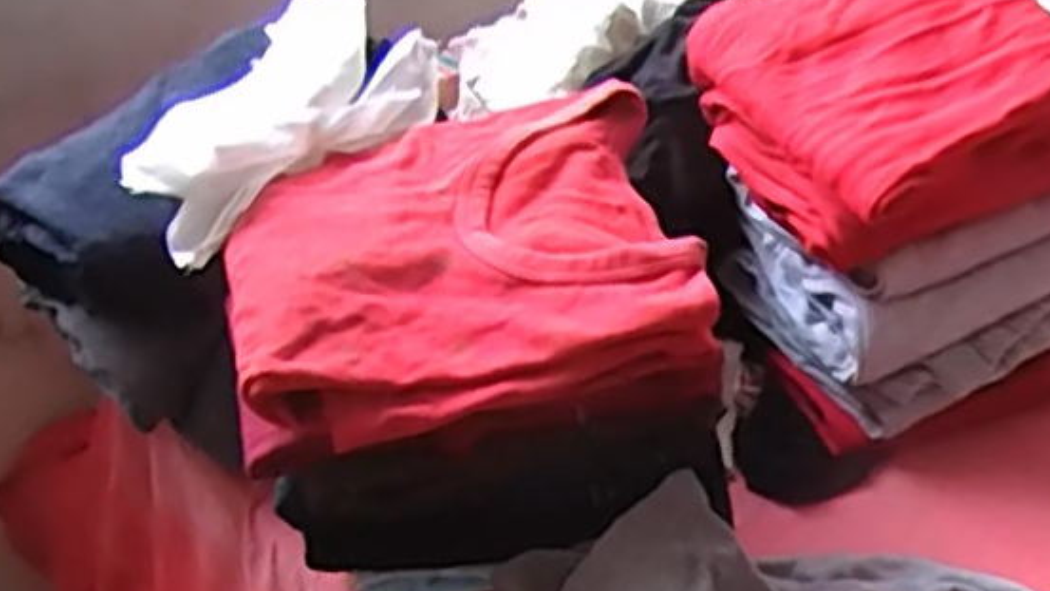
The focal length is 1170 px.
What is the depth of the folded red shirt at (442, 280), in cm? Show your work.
Edges: (229, 328), (706, 245)
Physical size ≈ 26.2 cm
Size in the image = √((706 - 229)² + (328 - 245)²) = 484 px
Depth = focal length · physical size / size in the image = 1170 · 26.2 / 484 = 63.3 cm
